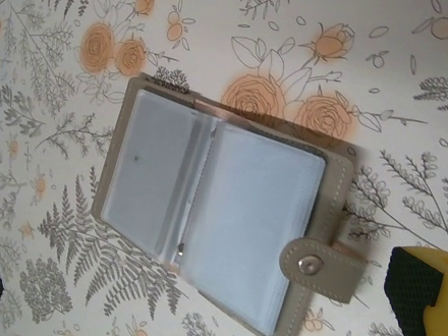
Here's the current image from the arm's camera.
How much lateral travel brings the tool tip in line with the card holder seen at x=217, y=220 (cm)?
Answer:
right: 1.5 centimetres
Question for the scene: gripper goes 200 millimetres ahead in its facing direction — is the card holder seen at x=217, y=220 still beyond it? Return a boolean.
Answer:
false
